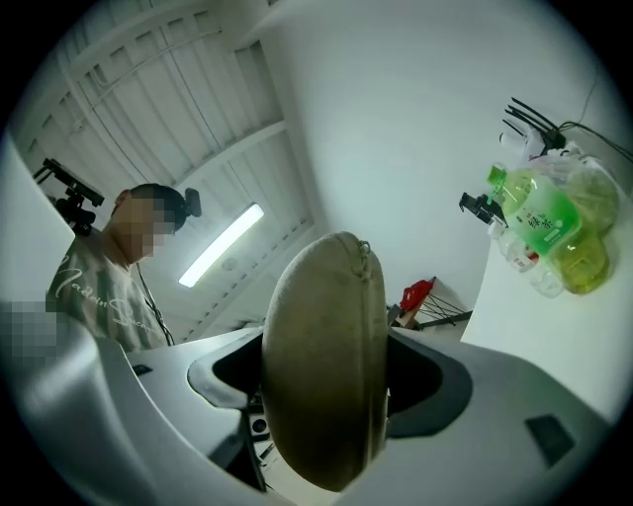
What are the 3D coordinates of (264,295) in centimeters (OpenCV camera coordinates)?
(-119.4, 89.9, 309.0)

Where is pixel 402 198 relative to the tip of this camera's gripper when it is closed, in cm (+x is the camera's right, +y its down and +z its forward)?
(66.3, -50.5, 94.1)

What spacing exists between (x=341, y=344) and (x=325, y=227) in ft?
8.152

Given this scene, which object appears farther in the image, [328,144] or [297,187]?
[297,187]

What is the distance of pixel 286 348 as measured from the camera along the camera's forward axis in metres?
0.068

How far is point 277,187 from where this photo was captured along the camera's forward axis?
189.5 cm

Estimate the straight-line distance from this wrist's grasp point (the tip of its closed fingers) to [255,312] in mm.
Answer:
3639

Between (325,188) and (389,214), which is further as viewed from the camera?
(325,188)

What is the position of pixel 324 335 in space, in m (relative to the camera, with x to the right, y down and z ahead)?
(0.003, 0.040, 0.069)

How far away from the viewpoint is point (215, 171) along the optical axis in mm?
1220

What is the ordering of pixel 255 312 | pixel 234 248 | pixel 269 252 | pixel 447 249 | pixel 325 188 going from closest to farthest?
pixel 447 249
pixel 325 188
pixel 234 248
pixel 269 252
pixel 255 312

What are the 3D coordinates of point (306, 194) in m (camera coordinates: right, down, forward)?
(-0.196, -0.922, 2.148)

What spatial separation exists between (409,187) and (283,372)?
1.234 m

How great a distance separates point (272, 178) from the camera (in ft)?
5.775

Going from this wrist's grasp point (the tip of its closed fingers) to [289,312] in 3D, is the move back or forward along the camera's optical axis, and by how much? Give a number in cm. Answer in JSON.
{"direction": "back", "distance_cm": 3.2}

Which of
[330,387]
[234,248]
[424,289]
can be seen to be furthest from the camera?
[234,248]

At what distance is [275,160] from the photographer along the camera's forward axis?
163.5 cm

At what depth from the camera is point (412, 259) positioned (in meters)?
1.437

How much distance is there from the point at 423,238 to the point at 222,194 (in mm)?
2084

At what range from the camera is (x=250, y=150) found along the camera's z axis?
1.354m

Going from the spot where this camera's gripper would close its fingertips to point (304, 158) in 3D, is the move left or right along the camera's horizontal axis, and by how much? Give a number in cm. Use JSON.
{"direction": "left", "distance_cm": 16.6}

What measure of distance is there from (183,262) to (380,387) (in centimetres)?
218.0

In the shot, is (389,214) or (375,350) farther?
(389,214)

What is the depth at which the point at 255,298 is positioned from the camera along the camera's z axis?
2.897 metres

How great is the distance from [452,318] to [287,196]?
292.6 cm

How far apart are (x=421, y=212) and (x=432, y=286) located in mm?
791

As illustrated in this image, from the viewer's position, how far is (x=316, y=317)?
72 mm
